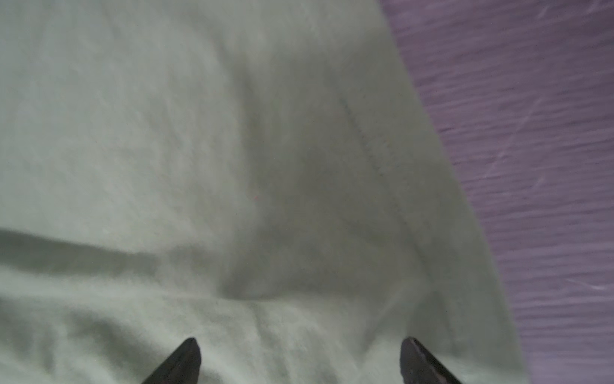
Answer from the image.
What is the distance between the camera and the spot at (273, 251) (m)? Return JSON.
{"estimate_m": 0.103}
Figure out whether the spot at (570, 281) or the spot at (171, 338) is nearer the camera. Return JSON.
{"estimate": "spot at (570, 281)"}
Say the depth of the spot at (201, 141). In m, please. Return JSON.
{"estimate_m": 0.094}
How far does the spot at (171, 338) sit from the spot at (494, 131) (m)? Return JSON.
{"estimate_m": 0.153}
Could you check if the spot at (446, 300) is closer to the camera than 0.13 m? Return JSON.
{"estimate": true}
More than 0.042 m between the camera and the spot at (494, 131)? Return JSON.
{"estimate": true}
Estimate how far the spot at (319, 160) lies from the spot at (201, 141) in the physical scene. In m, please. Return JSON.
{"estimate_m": 0.044}
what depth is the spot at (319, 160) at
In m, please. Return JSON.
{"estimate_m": 0.093}
